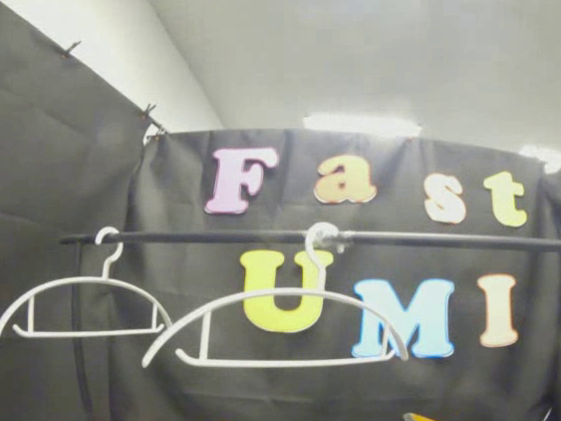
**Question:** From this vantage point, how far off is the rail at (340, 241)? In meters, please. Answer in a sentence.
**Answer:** The camera sees the rail at (340, 241) at a depth of 0.411 meters.

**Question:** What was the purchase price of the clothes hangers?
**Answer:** The purchase price of the clothes hangers cannot be determined from the photo.

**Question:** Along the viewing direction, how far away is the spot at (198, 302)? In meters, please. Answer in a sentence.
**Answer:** The spot at (198, 302) appears at a camera distance of 1.103 meters.

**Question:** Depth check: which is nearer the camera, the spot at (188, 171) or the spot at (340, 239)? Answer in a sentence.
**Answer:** The spot at (188, 171) and the spot at (340, 239) differ in depth, and the closer of them is the spot at (340, 239).

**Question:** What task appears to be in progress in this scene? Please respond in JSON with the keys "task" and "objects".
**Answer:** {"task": "hanging or removing clothes hangers on a rail", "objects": ["white clothes hangers", "horizontal rail"]}

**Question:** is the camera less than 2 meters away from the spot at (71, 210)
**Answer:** yes

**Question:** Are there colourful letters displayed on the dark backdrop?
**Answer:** Yes, colourful letters are displayed on the dark backdrop.

